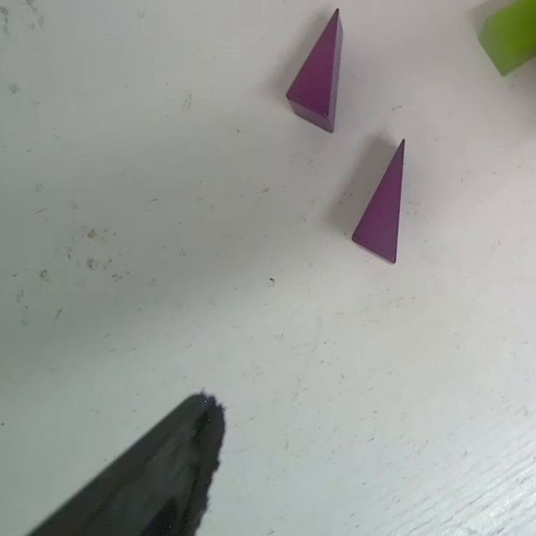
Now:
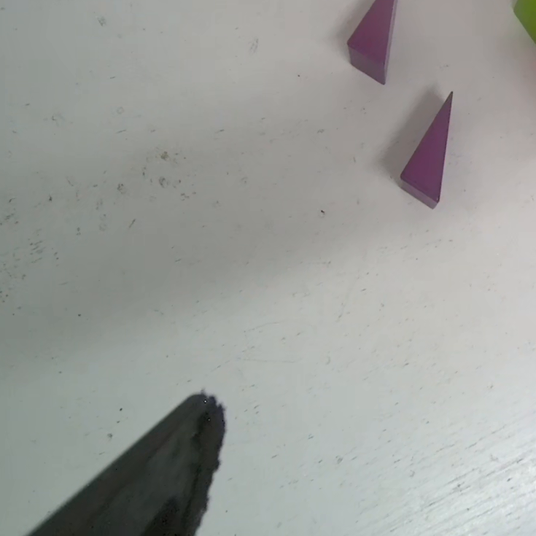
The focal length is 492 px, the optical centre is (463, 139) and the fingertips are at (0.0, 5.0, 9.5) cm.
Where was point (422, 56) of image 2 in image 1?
[372, 99]
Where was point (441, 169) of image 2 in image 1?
[396, 220]
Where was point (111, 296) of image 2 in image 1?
[38, 398]
